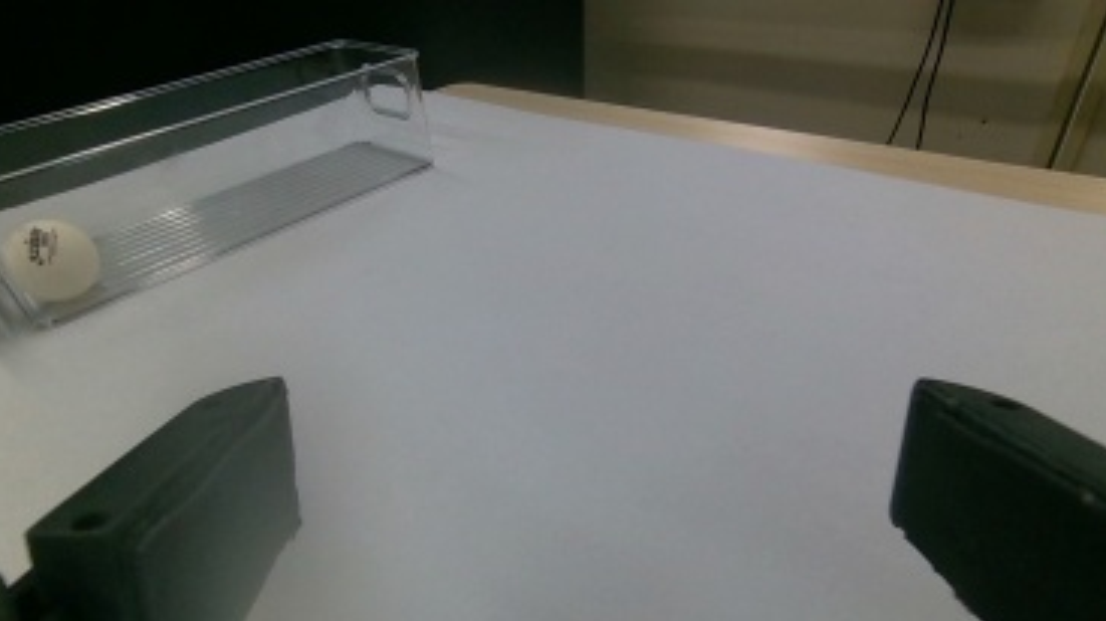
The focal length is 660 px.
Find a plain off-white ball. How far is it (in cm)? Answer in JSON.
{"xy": [52, 251], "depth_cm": 31.0}
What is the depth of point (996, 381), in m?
0.222
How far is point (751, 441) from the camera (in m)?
0.213
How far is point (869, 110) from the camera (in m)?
1.362
